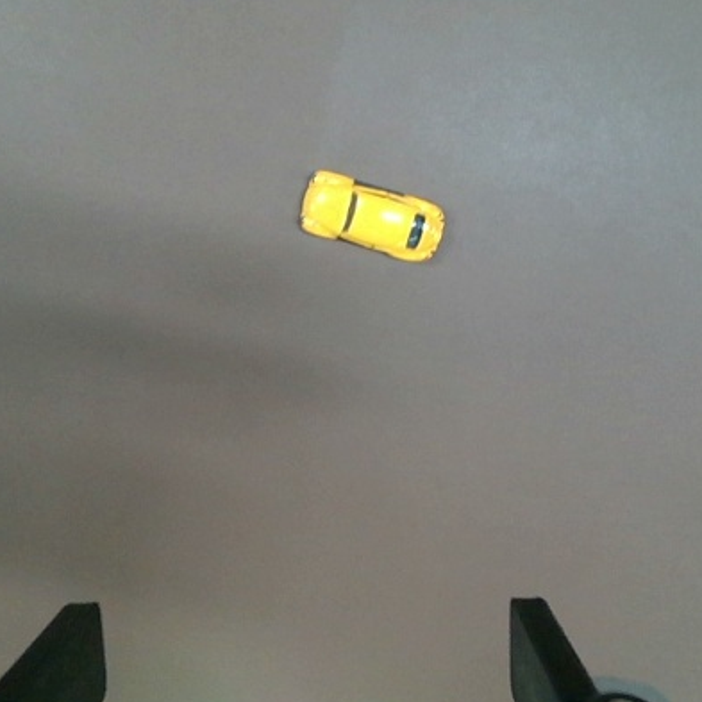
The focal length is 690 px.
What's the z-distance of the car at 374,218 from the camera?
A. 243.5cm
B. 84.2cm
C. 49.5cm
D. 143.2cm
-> C
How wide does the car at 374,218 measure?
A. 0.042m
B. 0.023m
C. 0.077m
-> A
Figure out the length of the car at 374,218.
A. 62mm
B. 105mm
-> B
